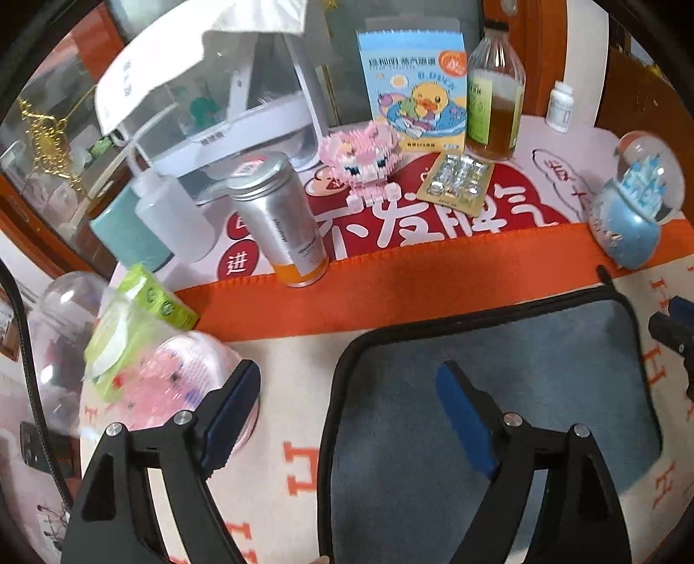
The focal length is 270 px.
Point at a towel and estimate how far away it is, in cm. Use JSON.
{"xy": [521, 381], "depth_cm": 15.6}
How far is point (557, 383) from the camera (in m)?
0.147
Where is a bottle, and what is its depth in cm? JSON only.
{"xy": [496, 95], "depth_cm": 20.6}
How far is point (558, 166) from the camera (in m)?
0.268
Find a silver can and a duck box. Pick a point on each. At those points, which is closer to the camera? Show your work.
Silver can: pixel (282, 221), depth ~ 18.3 cm
Duck box: pixel (417, 87), depth ~ 23.5 cm
Compare the depths: 18.3 < 23.5
Closer: silver can
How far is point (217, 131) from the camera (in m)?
0.246
